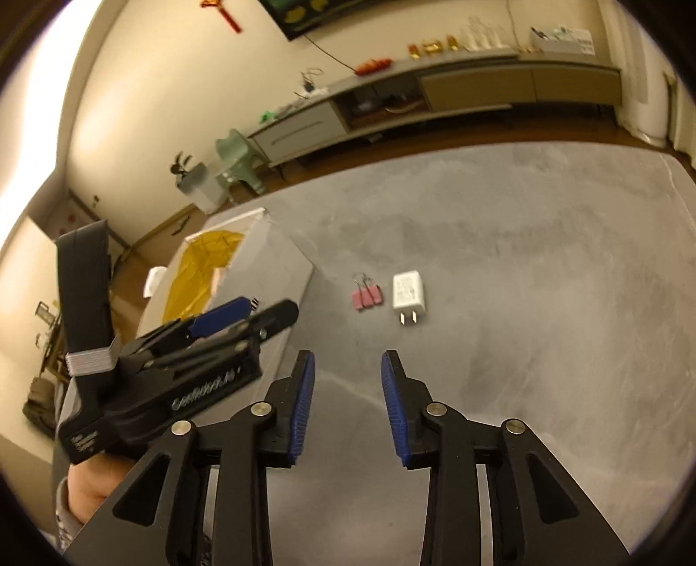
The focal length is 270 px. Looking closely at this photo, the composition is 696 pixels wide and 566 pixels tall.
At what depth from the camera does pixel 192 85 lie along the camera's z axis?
139.1 centimetres

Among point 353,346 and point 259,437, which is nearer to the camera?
point 259,437

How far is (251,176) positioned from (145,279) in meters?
1.85

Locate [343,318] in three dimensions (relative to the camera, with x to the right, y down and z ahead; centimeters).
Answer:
(-0.1, 3.5, 31.9)

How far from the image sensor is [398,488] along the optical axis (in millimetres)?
185

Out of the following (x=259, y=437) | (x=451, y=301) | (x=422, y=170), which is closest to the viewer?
(x=259, y=437)

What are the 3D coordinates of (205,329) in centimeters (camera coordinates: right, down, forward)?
(-11.1, 3.3, 19.3)

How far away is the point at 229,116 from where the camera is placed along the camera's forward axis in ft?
5.44

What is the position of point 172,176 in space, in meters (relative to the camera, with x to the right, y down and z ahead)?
(-1.914, -1.237, 2.349)

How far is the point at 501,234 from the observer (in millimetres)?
276

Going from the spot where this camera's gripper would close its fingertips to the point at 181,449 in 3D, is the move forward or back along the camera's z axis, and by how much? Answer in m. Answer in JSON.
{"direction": "back", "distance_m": 0.074}

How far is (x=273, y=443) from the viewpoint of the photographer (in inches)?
2.64

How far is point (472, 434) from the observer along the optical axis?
0.06 m

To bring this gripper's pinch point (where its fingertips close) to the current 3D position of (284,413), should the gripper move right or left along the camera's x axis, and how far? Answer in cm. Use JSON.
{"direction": "left", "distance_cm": 2.1}

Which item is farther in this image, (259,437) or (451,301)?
(451,301)

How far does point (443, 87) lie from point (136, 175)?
3.39m

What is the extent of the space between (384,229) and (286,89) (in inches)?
67.18

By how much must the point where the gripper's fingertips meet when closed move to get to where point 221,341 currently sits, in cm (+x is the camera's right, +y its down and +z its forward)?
(-6.8, -0.8, 0.3)

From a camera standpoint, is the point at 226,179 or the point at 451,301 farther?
the point at 226,179

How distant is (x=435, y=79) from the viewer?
93.1cm

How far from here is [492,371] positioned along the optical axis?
20.7 cm

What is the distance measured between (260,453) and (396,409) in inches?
1.83

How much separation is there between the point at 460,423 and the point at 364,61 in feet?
5.88

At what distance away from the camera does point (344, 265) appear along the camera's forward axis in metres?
0.37

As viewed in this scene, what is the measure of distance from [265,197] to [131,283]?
11.115 ft

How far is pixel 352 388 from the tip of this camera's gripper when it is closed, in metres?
0.15

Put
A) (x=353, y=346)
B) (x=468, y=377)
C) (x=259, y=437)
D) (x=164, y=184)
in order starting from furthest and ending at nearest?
(x=164, y=184)
(x=353, y=346)
(x=468, y=377)
(x=259, y=437)
